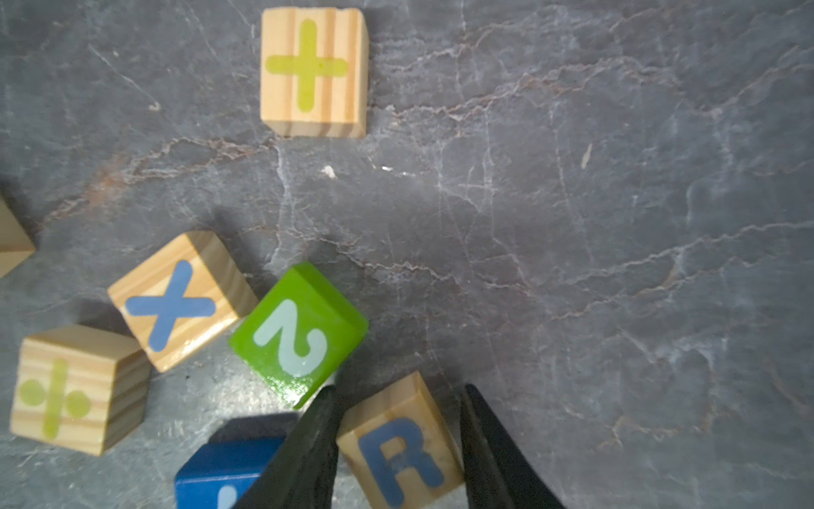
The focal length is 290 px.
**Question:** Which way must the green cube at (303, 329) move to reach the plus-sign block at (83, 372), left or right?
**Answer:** Left

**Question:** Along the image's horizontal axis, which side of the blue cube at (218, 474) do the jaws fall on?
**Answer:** Right

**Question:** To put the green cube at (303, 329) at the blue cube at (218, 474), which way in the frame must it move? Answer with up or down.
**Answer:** Down

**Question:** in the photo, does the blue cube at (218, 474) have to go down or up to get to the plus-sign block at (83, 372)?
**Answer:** Up

